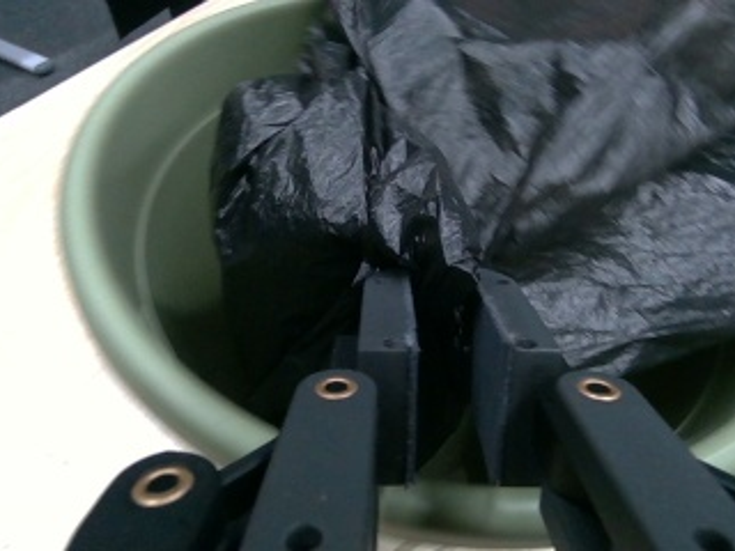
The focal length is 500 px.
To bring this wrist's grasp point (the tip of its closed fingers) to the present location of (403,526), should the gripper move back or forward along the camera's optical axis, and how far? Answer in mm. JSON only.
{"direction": "back", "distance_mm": 28}

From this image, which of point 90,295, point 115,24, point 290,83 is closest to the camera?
point 90,295

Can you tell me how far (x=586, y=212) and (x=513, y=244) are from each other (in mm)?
32

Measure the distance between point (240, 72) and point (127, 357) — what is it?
0.453ft

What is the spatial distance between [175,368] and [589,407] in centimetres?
7.4

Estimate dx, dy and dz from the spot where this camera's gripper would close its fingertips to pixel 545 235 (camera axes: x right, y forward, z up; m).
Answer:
(0.037, 0.031, 0.019)

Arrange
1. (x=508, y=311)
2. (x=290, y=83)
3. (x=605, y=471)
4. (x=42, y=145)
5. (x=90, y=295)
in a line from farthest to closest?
1. (x=42, y=145)
2. (x=290, y=83)
3. (x=90, y=295)
4. (x=508, y=311)
5. (x=605, y=471)

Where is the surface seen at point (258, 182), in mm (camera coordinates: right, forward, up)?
(-28, 130, 24)

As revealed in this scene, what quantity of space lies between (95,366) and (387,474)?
289 mm

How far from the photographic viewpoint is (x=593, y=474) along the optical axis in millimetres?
58

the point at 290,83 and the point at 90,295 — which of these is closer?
the point at 90,295

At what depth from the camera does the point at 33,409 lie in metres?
0.294

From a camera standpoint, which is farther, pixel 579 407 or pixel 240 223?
pixel 240 223

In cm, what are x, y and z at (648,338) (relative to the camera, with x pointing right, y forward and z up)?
(6.9, 11.8, -1.5)

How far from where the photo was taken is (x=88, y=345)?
12.66 inches

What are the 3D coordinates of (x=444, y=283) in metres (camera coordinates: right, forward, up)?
(0.016, 0.100, -0.002)

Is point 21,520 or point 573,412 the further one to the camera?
point 21,520

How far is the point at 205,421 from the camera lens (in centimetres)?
8.3

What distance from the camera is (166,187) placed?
0.179m

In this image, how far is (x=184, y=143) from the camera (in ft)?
0.614

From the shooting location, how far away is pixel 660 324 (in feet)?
0.393

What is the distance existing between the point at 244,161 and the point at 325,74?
4.9 cm

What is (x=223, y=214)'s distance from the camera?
0.139 m

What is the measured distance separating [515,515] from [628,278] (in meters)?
0.077

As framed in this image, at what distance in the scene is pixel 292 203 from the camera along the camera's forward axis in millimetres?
119

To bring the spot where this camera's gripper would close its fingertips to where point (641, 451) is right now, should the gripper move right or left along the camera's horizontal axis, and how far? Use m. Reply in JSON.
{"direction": "right", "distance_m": 0.017}

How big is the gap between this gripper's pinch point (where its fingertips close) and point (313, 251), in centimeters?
3.1
